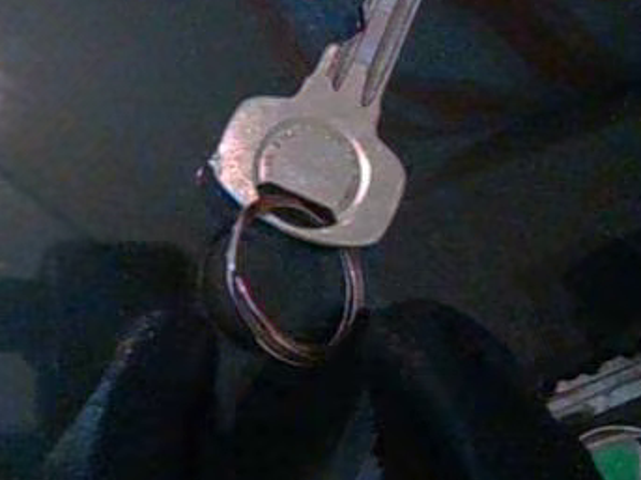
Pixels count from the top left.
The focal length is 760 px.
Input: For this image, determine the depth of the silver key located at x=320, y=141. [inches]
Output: Around 4.4 in.
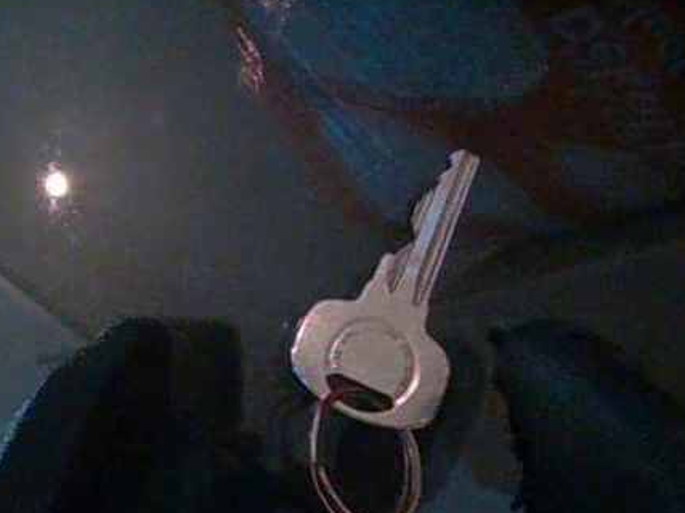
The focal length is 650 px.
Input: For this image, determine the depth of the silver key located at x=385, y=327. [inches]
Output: Around 4.4 in.
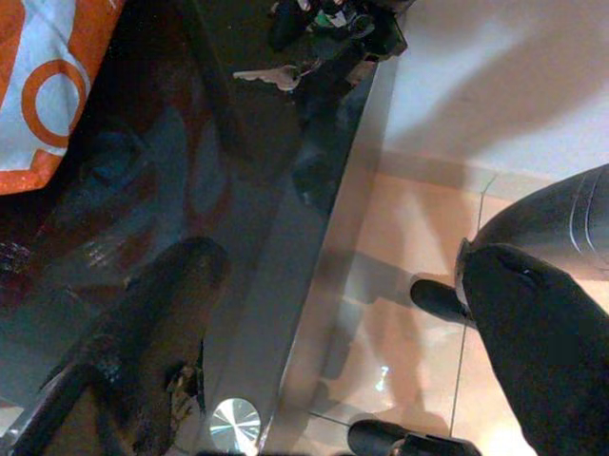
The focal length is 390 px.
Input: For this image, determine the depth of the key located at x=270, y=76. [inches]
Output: Around 12.1 in.
